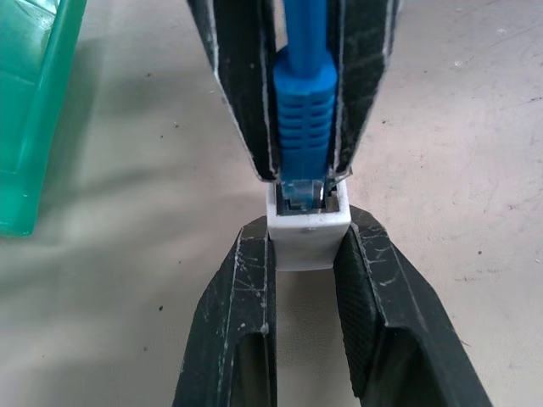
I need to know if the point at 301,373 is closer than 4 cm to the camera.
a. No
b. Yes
a
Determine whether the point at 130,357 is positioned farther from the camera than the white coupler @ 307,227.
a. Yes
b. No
a
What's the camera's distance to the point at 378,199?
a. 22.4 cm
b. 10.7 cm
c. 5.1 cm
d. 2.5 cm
b
